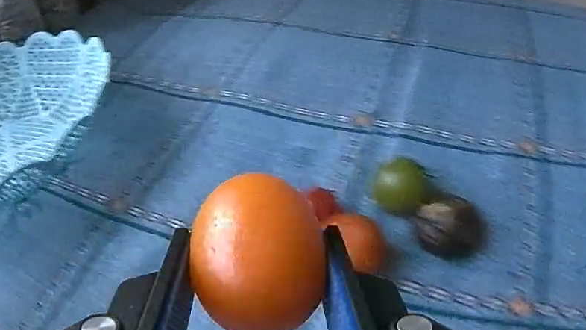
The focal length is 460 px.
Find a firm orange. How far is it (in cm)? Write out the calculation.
Pixel: (258, 254)
Edge pixels: (189, 256), (325, 256)
Span in the image = 325 - 189 = 136 px
True span ≈ 3.2 cm
Depth = focal length * true span / span in the image = 460 * 3.2 / 136 = 10.8 cm
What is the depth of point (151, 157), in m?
0.326
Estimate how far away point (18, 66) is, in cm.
39.3
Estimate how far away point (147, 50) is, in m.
0.444
